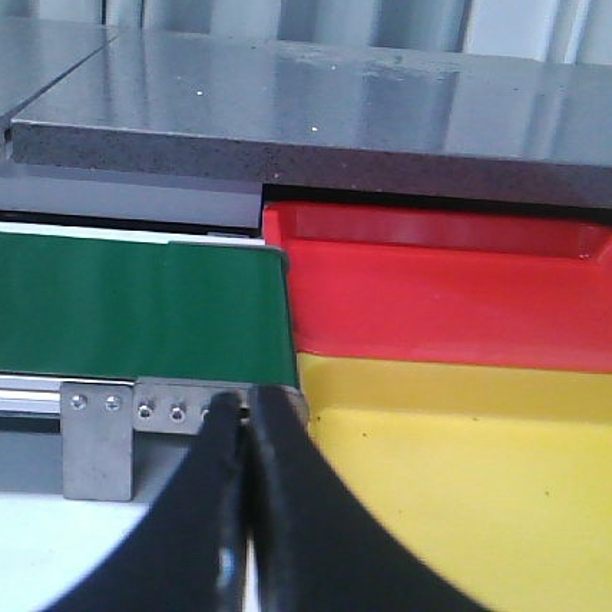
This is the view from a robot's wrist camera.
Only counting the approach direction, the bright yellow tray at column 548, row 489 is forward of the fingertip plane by 21cm.
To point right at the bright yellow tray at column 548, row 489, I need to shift 16cm right and 18cm down.
